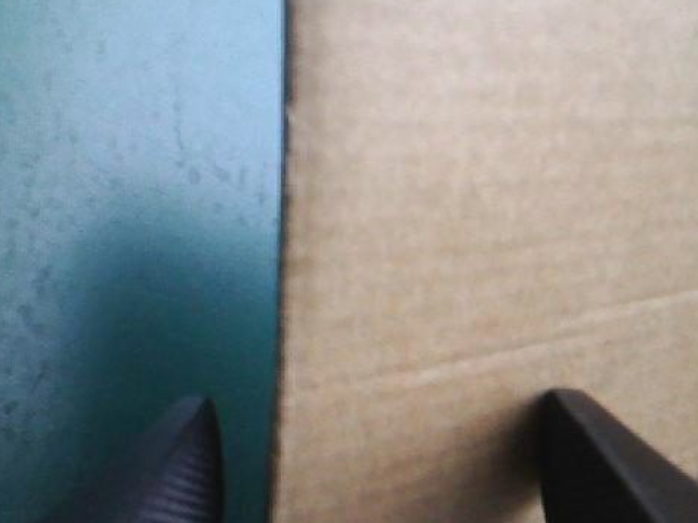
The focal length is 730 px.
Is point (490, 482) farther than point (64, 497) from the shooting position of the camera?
No

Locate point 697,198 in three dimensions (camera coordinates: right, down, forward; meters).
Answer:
(0.056, -0.010, 0.116)

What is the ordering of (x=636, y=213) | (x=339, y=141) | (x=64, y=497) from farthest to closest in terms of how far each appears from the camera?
1. (x=64, y=497)
2. (x=636, y=213)
3. (x=339, y=141)

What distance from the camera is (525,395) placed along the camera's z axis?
0.109 metres

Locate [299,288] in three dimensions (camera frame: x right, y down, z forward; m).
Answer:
(-0.005, 0.003, 0.080)

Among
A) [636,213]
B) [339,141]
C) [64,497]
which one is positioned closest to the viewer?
[339,141]

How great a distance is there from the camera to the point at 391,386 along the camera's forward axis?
0.093m

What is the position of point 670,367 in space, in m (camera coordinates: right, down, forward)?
(0.058, 0.019, 0.131)

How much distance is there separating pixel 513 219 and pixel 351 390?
0.099 ft

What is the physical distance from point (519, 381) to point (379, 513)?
2.8 cm

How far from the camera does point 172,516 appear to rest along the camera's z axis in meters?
0.096

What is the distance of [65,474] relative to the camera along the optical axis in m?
0.258

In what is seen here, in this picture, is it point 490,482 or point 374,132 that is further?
point 490,482

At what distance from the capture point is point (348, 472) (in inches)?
3.70

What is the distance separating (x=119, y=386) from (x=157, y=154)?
9.2 centimetres

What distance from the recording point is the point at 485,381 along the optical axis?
0.337ft

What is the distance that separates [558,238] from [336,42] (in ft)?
0.149

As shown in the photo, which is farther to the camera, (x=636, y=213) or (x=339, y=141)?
(x=636, y=213)

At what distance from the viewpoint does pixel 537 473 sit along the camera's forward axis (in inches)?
4.68

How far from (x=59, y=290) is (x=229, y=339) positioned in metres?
0.065

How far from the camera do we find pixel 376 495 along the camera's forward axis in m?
0.099

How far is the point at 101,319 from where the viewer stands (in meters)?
0.275

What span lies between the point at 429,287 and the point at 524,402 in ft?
0.104
